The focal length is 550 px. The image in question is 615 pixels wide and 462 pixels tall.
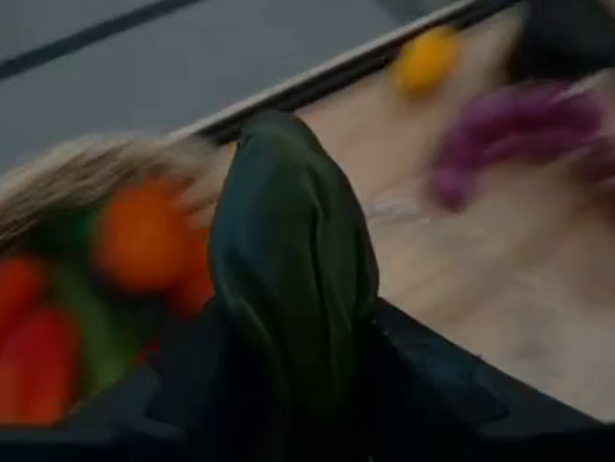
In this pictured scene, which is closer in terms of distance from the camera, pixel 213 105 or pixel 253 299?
pixel 253 299

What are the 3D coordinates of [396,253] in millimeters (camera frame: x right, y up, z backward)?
(84, -22, -539)

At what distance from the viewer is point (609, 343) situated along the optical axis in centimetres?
53.9

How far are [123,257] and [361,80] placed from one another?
37.2cm

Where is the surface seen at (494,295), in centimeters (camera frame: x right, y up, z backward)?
(17.5, -6.1, -53.9)

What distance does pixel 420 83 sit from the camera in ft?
2.038

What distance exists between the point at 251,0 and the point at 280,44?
0.221m

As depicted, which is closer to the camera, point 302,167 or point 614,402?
point 302,167

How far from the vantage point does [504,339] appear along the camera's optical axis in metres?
0.520

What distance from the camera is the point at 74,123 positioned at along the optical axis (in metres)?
1.482

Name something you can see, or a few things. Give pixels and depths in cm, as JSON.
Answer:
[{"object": "dark green cucumber", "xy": [290, 258], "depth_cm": 8.6}]

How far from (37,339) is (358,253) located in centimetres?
35.0

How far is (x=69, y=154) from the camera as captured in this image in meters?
0.263

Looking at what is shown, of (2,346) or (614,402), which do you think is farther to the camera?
(614,402)

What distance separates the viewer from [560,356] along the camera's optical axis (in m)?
0.523

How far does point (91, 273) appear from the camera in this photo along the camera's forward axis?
0.397 metres

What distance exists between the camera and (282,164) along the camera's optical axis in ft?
0.286

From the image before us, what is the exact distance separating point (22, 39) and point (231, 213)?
1817 millimetres
